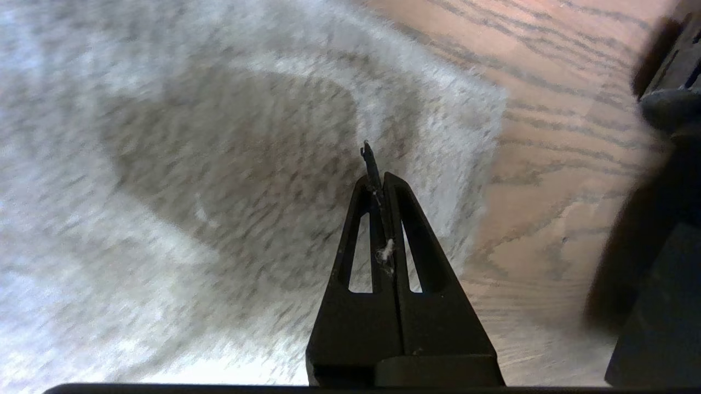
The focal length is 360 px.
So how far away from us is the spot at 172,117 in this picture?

12 centimeters

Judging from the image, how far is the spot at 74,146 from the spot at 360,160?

10 centimeters

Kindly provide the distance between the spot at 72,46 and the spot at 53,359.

10 centimeters

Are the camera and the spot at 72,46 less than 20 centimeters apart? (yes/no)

Yes

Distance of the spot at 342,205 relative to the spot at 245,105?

6 centimeters

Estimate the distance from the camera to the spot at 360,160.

15 centimeters

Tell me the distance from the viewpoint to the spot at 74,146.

10 centimeters

